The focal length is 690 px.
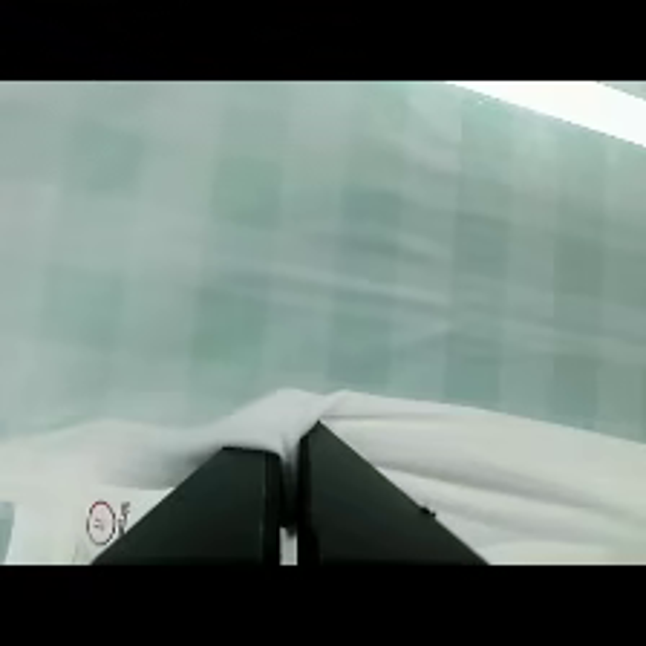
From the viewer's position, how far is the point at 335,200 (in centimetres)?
41.5

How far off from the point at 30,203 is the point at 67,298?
53mm

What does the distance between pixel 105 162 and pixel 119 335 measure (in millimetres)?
94

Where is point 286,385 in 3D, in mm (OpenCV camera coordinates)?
(-8, 28, 387)

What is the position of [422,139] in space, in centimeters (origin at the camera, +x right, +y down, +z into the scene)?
(7.7, -12.4, 44.0)

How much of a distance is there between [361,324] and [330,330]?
2.0 cm

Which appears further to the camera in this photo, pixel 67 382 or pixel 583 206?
pixel 583 206

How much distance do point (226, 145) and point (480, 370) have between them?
204 millimetres

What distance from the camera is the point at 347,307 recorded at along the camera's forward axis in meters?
0.406

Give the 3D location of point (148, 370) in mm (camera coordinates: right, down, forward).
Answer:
(-80, 19, 363)

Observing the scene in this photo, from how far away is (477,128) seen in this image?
455mm

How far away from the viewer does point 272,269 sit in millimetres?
396

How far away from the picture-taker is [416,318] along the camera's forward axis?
0.420 m

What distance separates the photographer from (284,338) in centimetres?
39.0

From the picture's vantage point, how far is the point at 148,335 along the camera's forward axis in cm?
36.7

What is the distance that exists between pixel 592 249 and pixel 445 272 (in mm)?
117

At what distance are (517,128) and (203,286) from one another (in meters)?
0.244

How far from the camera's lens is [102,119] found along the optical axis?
1.227 ft

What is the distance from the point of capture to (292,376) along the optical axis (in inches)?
15.30
